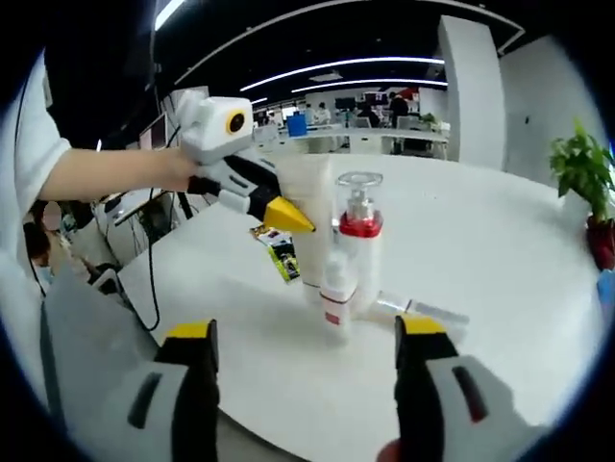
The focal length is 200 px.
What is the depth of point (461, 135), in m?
1.68
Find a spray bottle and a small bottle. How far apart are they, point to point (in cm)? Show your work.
Spray bottle: at (361, 218), depth ≈ 17.1 cm
Small bottle: at (338, 286), depth ≈ 15.6 cm
Offset in the image plane ≈ 5.9 cm
Depth offset = 17.1 − 15.6 = 1.5 cm
Total distance = √(offset in the image plane² + depth offset²) = √(5.9² + 1.5²) = 6.1 cm
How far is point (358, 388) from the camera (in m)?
0.15
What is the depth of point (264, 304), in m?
0.27
